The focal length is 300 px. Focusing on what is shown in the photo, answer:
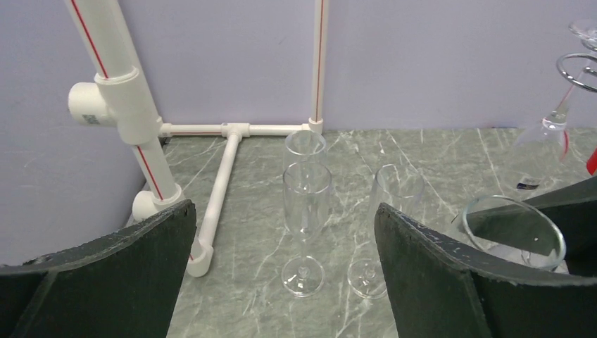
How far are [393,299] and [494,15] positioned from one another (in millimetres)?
702

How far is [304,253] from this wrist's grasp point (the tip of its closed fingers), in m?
0.369

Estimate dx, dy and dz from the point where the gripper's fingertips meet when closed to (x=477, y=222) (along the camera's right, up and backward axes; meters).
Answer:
(0.127, -0.017, -0.054)

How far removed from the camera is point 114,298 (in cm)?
8.2

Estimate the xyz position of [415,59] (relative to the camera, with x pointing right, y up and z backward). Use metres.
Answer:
(0.256, 0.243, -0.661)

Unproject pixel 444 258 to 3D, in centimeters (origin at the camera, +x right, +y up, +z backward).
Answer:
(3.9, -2.3, -8.1)

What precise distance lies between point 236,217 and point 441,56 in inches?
21.63

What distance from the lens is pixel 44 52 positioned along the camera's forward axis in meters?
0.403

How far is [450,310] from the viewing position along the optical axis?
0.248 ft

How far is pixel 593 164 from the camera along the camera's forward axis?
1.308 feet

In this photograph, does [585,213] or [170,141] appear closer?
[585,213]

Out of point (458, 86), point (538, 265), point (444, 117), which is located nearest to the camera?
point (538, 265)

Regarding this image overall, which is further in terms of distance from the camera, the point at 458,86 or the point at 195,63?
the point at 458,86

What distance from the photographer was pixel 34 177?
38.2cm

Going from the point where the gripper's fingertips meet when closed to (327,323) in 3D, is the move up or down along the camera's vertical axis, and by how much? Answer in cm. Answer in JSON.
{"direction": "down", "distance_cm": 19.4}

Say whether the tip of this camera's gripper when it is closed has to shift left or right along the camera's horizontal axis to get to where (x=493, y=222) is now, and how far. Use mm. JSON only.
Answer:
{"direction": "right", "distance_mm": 134}

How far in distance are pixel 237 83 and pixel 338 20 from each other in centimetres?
25.3

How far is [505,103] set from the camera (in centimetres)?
74.1

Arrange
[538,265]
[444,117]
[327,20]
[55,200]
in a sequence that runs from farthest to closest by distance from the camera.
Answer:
[444,117]
[327,20]
[55,200]
[538,265]

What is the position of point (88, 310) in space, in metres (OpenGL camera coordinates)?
(-0.050, -0.033, -0.072)

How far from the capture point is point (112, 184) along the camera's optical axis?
1.799 ft

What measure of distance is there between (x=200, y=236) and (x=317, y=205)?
25.0 centimetres

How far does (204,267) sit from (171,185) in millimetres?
175

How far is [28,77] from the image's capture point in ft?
1.235

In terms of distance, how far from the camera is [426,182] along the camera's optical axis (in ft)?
2.075

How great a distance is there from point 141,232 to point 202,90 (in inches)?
25.57

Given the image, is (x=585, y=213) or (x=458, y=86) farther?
(x=458, y=86)
